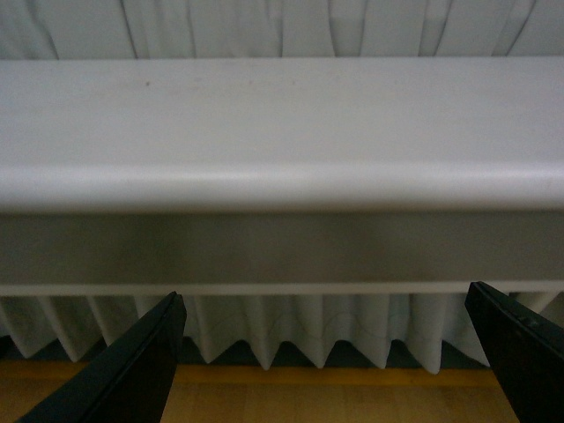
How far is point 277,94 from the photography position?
0.424 m

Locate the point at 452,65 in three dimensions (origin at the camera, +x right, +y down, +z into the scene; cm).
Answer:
(25.5, -22.5, 52.1)

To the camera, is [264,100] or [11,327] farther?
[11,327]

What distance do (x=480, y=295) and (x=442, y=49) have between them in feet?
1.728

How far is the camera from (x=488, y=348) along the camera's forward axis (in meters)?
0.091

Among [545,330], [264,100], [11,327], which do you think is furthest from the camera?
[11,327]

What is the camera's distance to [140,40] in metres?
0.489

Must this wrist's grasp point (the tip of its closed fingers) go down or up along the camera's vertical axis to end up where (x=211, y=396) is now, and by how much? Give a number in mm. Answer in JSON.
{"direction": "down", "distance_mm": 401}

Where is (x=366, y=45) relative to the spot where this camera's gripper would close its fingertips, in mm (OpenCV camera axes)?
(112, -265, 397)

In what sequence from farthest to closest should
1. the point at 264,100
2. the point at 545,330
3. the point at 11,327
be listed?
the point at 11,327 > the point at 264,100 > the point at 545,330

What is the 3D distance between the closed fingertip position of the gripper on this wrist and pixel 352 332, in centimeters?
82.8

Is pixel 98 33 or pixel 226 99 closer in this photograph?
pixel 226 99

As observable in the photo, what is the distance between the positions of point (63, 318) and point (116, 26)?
0.653 meters

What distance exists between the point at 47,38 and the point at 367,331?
2.703 feet

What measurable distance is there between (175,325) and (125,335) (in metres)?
0.015

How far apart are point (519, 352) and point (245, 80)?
460 mm

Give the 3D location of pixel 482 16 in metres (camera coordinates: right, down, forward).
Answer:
(0.281, -0.281, 0.488)

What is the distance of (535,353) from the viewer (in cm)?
7.4

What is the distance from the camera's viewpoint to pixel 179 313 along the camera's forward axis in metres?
0.098

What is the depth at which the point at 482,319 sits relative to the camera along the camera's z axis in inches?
3.68

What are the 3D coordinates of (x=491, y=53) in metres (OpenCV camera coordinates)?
(0.304, -0.236, 0.505)

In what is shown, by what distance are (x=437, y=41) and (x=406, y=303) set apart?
0.566 m

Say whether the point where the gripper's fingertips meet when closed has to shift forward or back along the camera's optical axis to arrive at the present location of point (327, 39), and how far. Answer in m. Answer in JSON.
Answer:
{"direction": "forward", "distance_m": 0.392}

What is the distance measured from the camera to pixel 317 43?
49.2 cm

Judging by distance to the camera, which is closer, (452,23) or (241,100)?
(241,100)

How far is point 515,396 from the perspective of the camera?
0.083 m

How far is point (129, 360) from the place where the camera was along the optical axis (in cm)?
7.5
